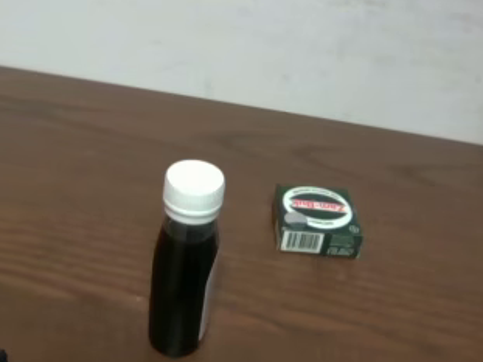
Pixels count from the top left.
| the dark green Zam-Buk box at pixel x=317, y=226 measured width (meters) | 0.064 |
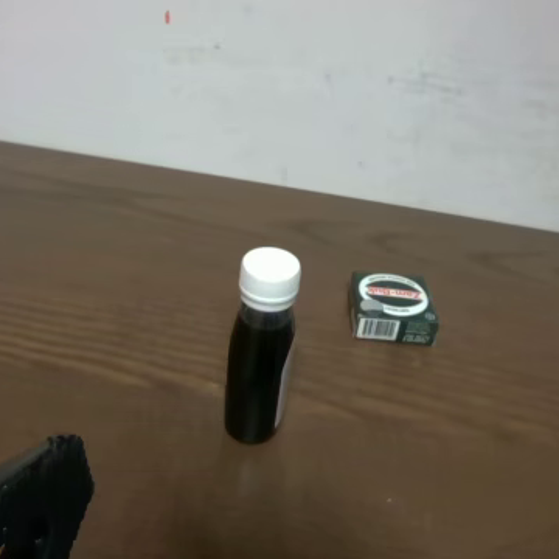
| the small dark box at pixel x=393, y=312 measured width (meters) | 0.065 |
